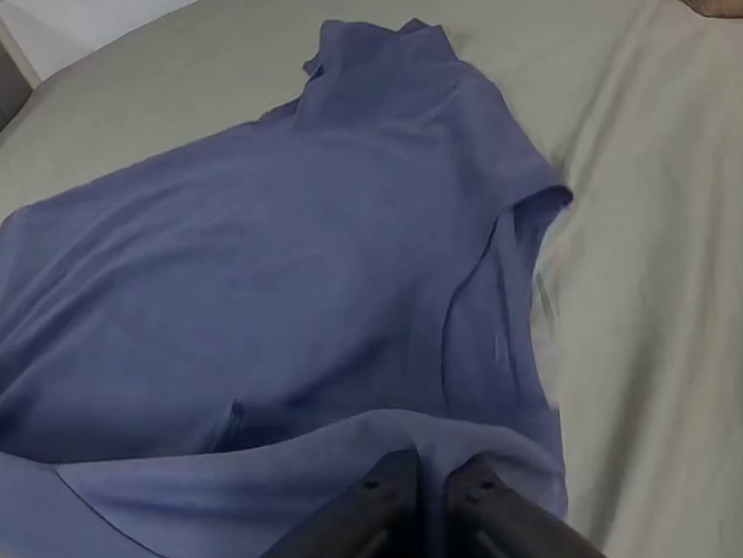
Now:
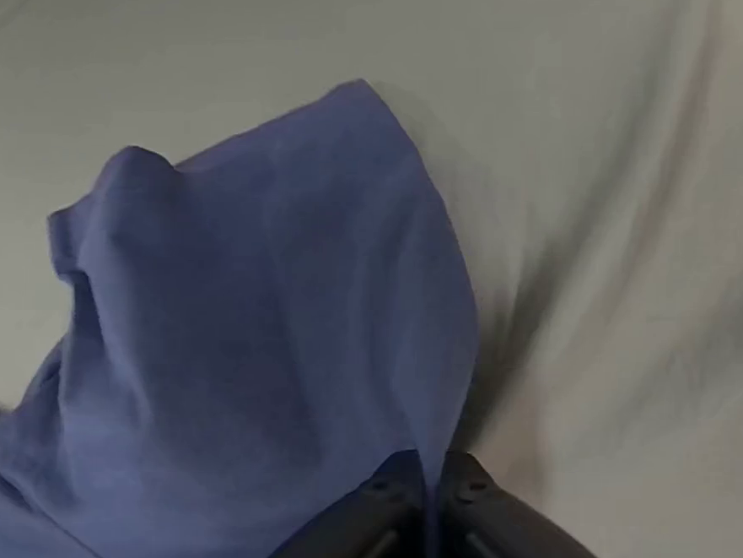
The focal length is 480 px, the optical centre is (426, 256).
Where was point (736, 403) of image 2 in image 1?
[657, 177]
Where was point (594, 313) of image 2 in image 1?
[582, 151]
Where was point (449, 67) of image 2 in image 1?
[504, 77]
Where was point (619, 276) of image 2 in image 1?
[592, 139]
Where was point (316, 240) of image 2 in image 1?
[453, 141]
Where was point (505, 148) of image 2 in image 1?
[536, 104]
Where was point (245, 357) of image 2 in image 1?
[426, 181]
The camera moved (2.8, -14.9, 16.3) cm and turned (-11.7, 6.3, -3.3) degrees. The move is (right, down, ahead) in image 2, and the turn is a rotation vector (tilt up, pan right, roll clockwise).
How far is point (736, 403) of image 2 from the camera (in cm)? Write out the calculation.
In image 1: (657, 177)
Lens distortion: too large to triangulate
Depth by eye: about 12.5 cm
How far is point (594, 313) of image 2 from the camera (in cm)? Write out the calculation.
In image 1: (582, 151)
Lens distortion: too large to triangulate
Depth by eye: about 14.3 cm
